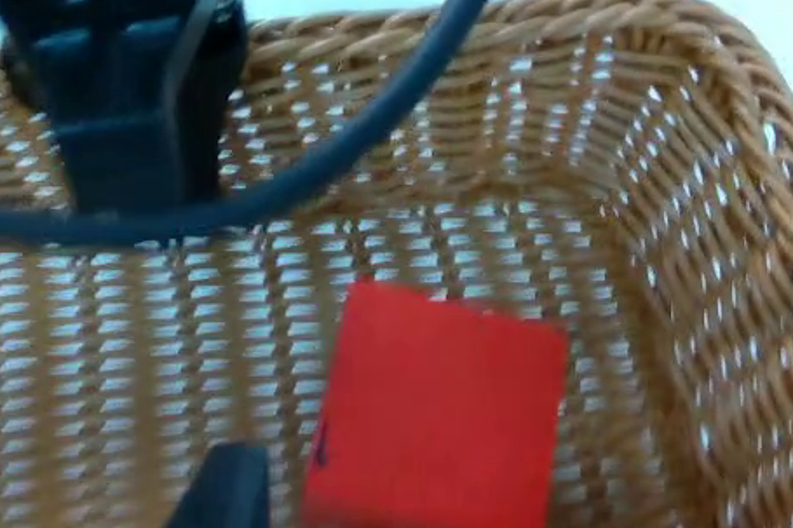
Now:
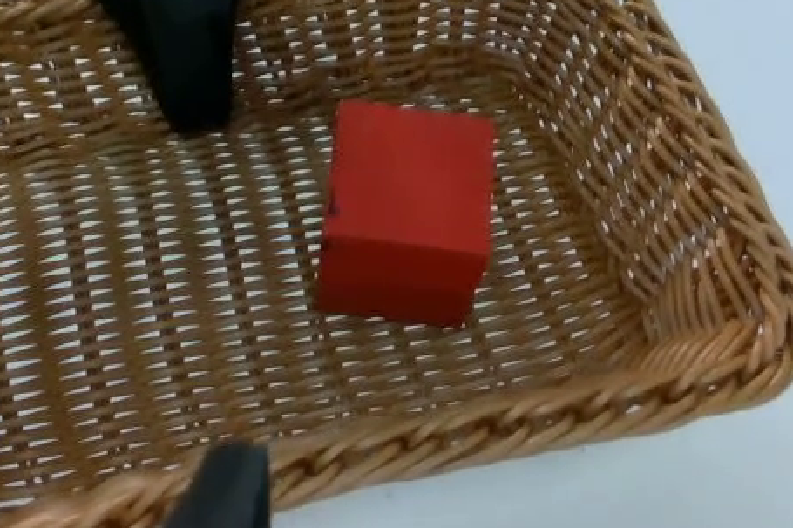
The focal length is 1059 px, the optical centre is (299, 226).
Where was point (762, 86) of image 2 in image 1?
out of view
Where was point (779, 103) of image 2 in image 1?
out of view
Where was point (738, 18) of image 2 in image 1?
out of view
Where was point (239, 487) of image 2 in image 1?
on the gripper
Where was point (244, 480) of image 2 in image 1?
on the gripper
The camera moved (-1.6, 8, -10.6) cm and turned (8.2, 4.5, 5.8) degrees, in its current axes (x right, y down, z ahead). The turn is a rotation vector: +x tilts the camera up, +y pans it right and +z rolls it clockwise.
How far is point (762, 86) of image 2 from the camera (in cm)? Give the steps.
Same point in image 1: out of view, so can't triangulate
Depth ≈ 68.8 cm
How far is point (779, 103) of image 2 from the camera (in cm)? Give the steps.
Same point in image 1: out of view, so can't triangulate
Depth ≈ 68.1 cm
